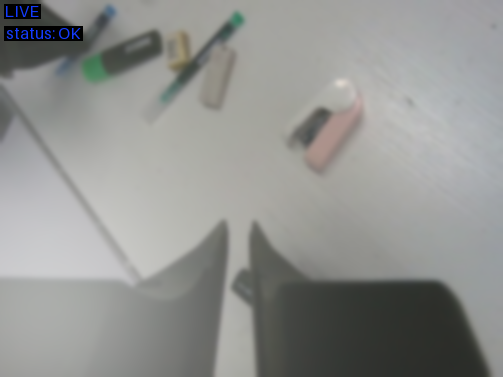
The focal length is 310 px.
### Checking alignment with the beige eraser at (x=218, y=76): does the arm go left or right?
left

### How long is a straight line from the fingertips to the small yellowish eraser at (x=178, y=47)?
about 22.6 centimetres

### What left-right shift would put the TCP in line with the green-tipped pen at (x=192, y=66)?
left: 5.2 centimetres

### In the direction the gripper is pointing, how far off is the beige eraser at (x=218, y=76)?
about 18.0 centimetres

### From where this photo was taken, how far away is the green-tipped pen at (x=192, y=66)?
about 29.9 centimetres

